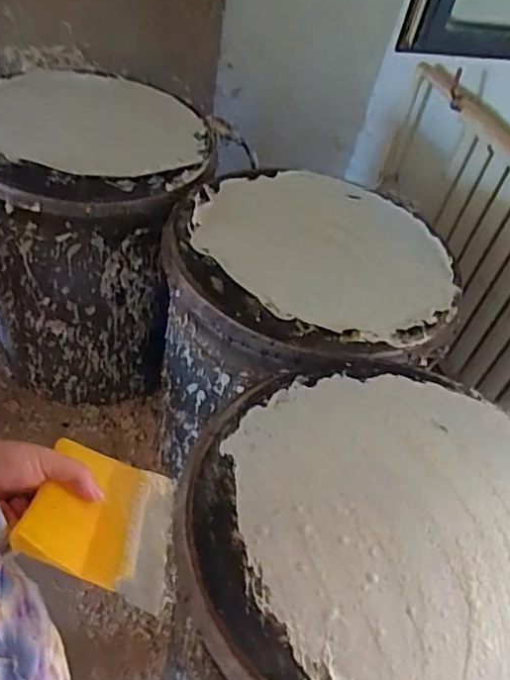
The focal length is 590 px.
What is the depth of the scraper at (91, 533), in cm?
45.8
